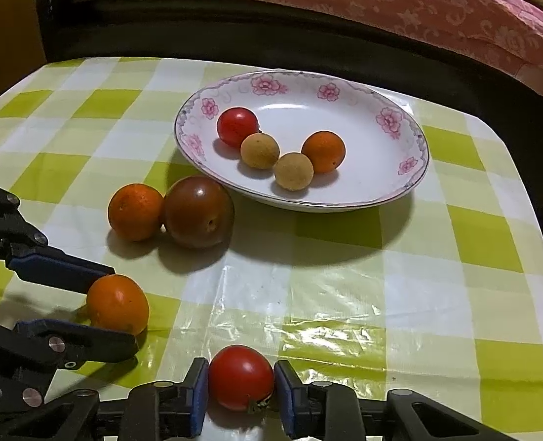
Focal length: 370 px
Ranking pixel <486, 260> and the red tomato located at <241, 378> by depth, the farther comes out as pixel <486, 260>.
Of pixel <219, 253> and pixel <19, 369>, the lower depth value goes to pixel <19, 369>.
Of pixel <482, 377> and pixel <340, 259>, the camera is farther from pixel <340, 259>.
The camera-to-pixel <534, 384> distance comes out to 153 mm.
